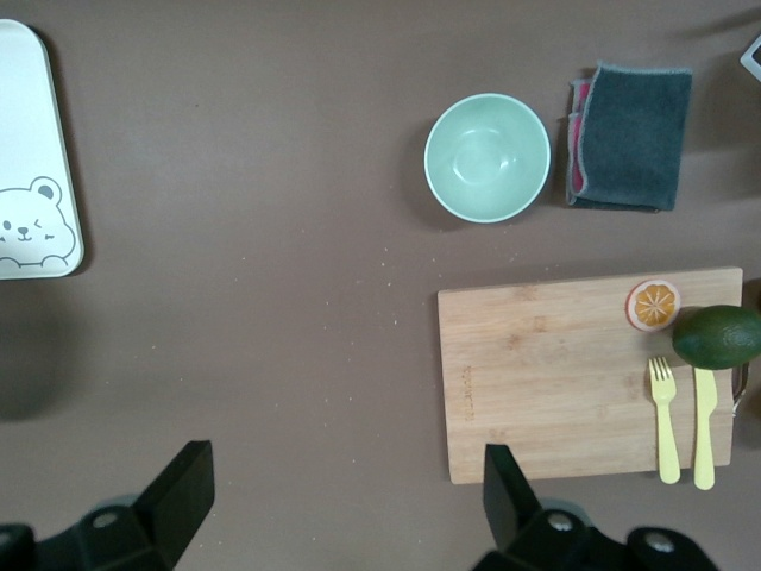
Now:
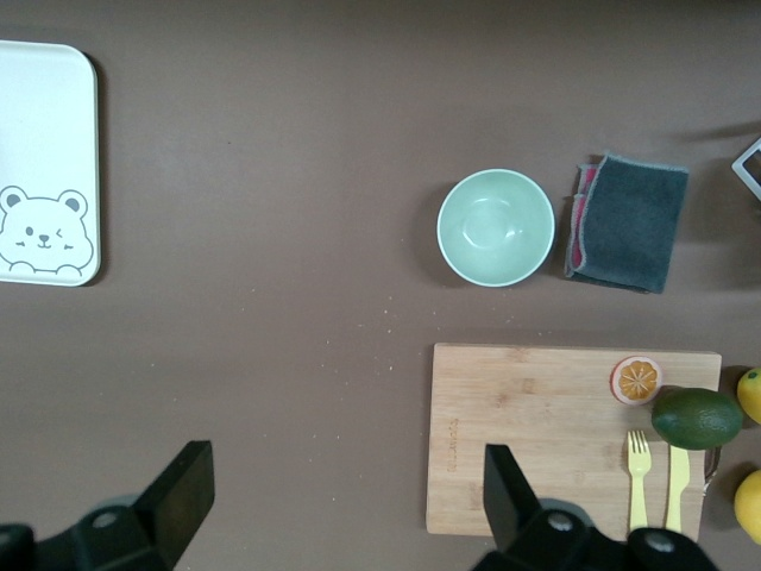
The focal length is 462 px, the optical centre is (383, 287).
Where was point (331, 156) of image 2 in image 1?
[305, 106]
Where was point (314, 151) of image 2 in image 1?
[287, 103]
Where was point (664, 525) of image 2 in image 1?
[694, 450]
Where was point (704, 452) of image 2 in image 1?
[731, 371]
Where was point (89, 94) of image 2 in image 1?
[42, 70]
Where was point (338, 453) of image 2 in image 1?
[352, 415]
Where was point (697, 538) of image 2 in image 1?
[729, 459]
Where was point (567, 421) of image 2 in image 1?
[584, 356]
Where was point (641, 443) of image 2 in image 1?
[663, 369]
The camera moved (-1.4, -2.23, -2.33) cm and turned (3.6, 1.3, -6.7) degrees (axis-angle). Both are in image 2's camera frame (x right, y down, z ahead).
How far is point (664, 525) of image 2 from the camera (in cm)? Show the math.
Same point in image 1: (694, 450)
Lens distortion: small
Without the rotation = (694, 450) rotated by (-3.6, -1.3, 6.7) degrees = (664, 516)
Shift in y = 516 - 525 = -9 px, too small to triangulate
Depth by eye ≈ 54.7 cm
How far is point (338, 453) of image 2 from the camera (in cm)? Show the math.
Same point in image 1: (352, 415)
Lens distortion: small
Without the rotation = (352, 415) rotated by (-3.6, -1.3, 6.7) degrees = (324, 442)
Shift in x = 324 - 338 = -14 px
Pixels from centre = 324 - 383 = -59 px
Depth = (focal length · move right - pixels from centre · move ahead) / shift = (462 · (-1.4) - (-59) · (-2.33)) / (-14) = (-646.8 - 137.47) / (-14) = -784.27 / (-14) = 56.0 cm
